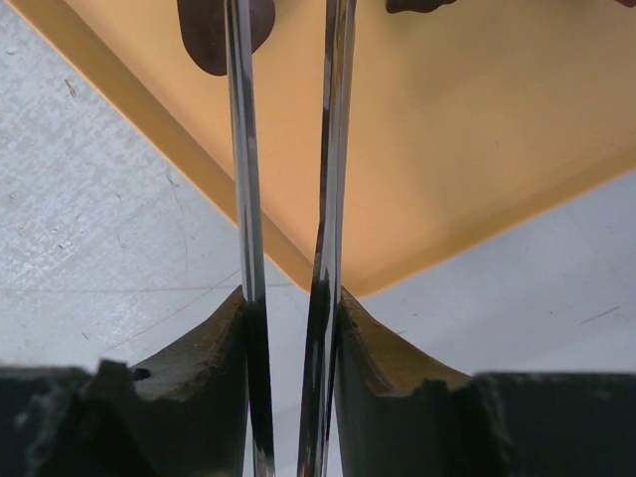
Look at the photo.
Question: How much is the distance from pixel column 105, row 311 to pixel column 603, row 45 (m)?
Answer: It comes to 0.282 metres.

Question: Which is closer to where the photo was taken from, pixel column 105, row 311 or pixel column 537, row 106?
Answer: Looks like pixel column 537, row 106.

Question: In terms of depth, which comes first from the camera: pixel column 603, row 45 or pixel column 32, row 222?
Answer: Going with pixel column 603, row 45.

